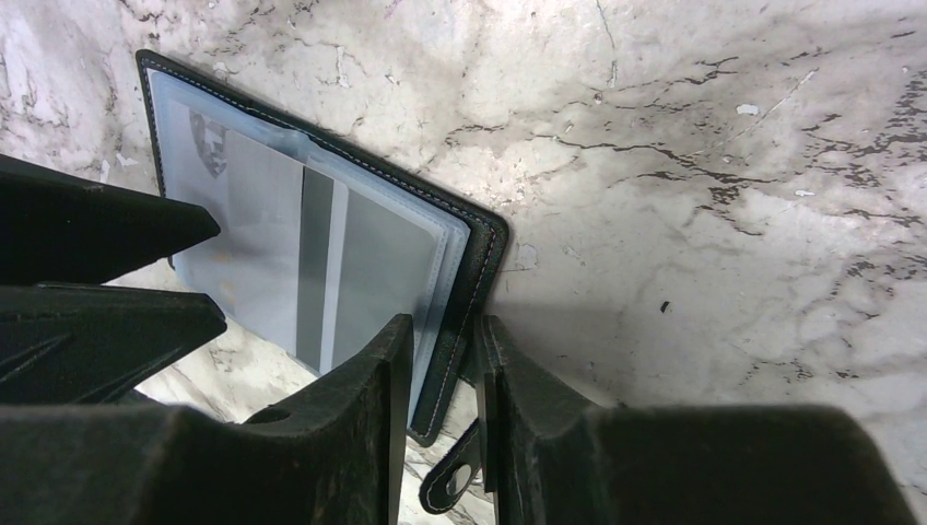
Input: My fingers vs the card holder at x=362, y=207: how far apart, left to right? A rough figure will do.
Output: Left 3 centimetres
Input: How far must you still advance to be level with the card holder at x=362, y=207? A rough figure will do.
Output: About 3 centimetres
